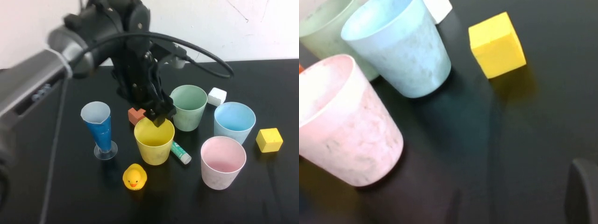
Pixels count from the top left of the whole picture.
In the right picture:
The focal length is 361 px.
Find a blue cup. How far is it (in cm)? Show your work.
Position in the image: (400, 45)
Opposite edges: (369, 61), (435, 28)
Apparent span = √((435 - 369)² + (61 - 28)²) = 74 px
True span ≈ 6.6 cm
Distance = focal length × true span / apparent span = 361 × 6.6 / 74 = 32.2 cm
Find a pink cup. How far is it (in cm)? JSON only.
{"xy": [338, 116], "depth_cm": 24.1}
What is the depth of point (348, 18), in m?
0.369
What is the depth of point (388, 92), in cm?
36.3
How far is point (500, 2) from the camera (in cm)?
37.5
